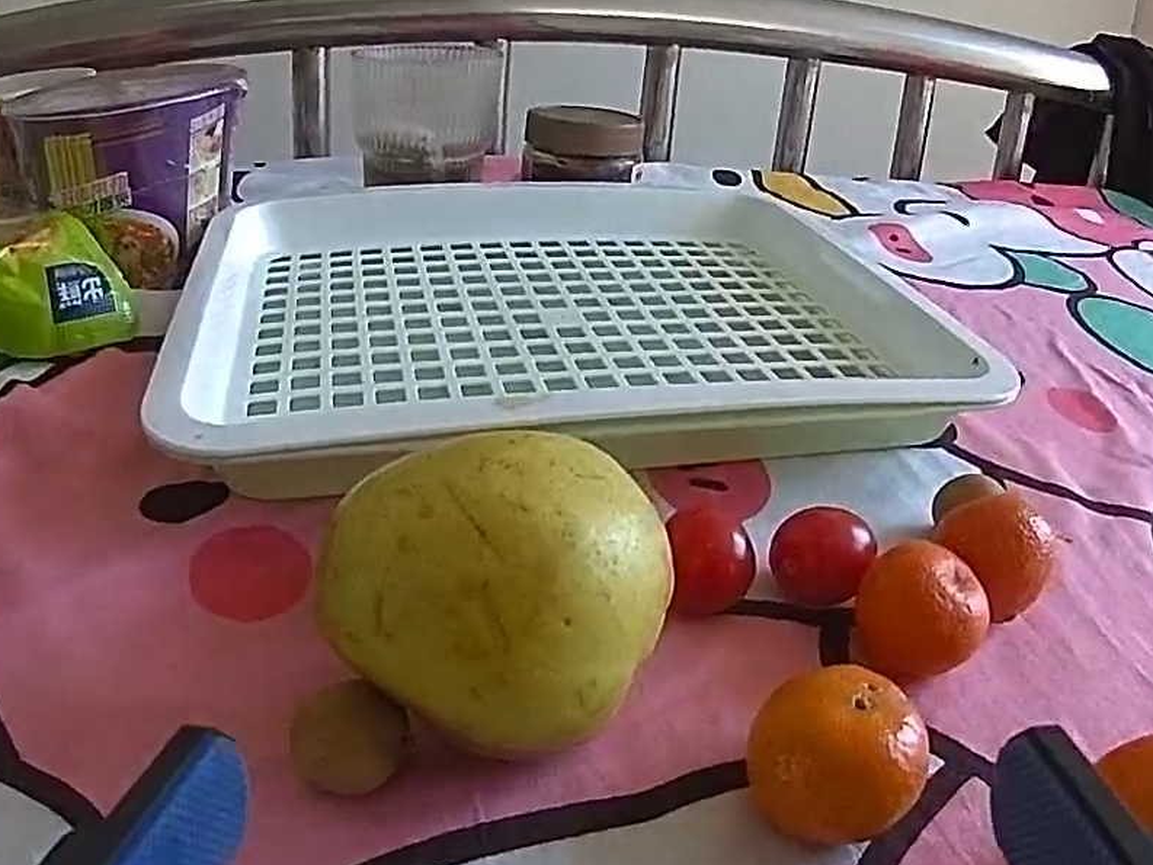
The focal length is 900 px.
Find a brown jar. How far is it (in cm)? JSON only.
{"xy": [570, 140], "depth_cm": 48.3}
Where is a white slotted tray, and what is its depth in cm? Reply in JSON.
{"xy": [359, 330], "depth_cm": 35.7}
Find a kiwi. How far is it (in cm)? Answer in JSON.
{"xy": [352, 743], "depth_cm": 17.7}
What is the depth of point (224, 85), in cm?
37.2
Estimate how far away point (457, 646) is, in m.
0.16
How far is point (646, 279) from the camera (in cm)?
43.3
